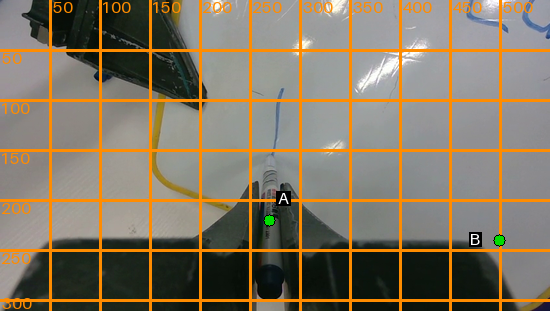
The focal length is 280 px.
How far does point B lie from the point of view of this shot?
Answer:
21.0 cm
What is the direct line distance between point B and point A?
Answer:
20.1 cm
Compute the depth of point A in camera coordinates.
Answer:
11.4 cm
